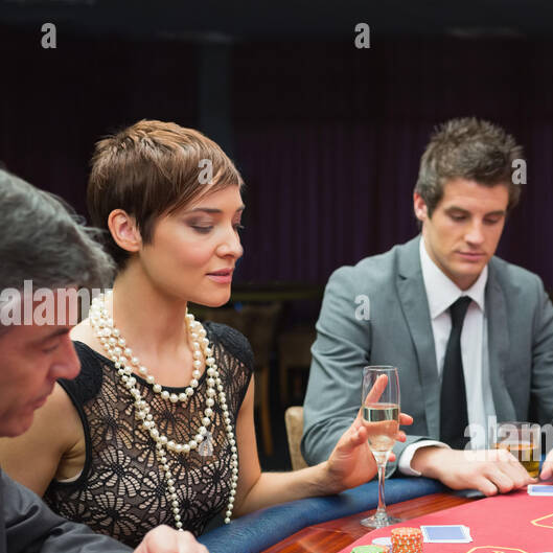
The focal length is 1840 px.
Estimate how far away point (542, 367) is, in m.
3.494
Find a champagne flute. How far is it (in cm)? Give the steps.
Position in the image: (379, 427)
Endpoints: (378, 365), (381, 527)
Size in pixels = √((381 − 378)² + (527 − 365)²) = 162 px
True size ≈ 23.3 cm
Depth = focal length × true size ÷ size in pixels = 1840 × 23.3 ÷ 162 = 264.6 cm
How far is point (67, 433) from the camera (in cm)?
249.6
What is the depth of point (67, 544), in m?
2.178
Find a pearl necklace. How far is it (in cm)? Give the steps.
Position in the image: (141, 406)
Endpoints: (109, 295), (231, 521)
Size in pixels = √((231 − 109)² + (521 − 295)²) = 257 px
True size ≈ 36.2 cm
Depth = focal length × true size ÷ size in pixels = 1840 × 36.2 ÷ 257 = 259.2 cm
